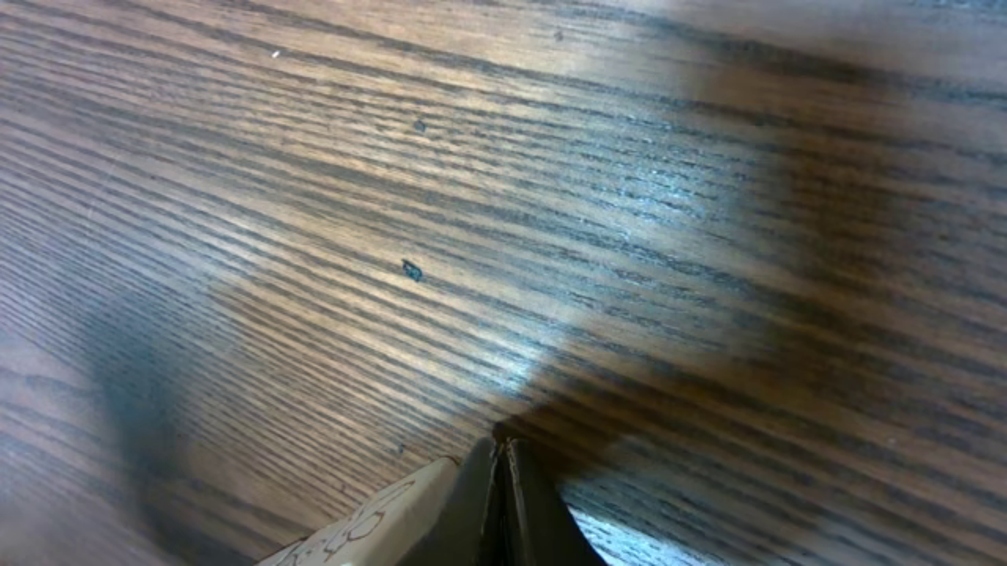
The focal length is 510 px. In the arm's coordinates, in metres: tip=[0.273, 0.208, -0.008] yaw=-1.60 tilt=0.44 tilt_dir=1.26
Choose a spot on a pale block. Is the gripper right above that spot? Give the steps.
Pale block: at (370, 532)
Where the gripper would land: (506, 455)
Offset right in the picture ≈ -0.018 m
Offset up in the picture ≈ -0.009 m
Picture right, in the arm's axes = (cos(yaw), sin(yaw)) = (cos(-1.60), sin(-1.60)) = (-0.029, -1.000)
Picture up, in the arm's axes = (-sin(yaw), cos(yaw)) = (1.000, -0.029)
Move = offset right × picture right + offset up × picture up = -0.018 × (-0.029, -1.000) + (-0.009) × (1.000, -0.029) = (-0.008, 0.018) m
Goal = tip + move = (0.273, 0.208) + (-0.008, 0.018) = (0.265, 0.226) m
Length of the move = √((-0.008)² + 0.018²) = 0.01970 m
Lined up (within 0.02 m)? 0.01970 < 0.02, so yes
